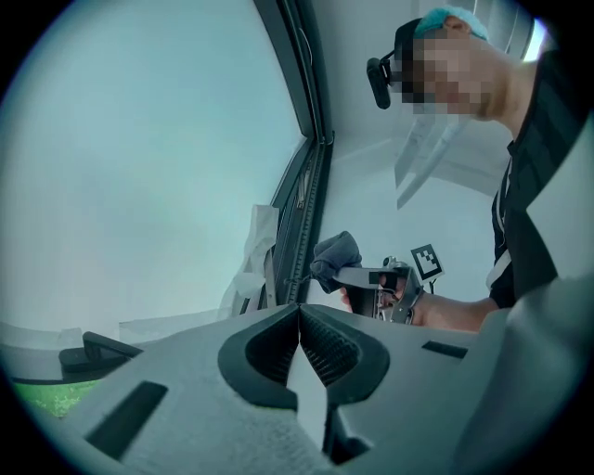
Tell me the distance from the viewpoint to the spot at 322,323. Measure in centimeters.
7.6 cm.
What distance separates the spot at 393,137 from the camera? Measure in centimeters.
48.2 cm.
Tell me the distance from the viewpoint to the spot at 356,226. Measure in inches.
17.3 in.
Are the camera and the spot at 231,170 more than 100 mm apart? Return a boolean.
True
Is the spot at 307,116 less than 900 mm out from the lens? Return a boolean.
True
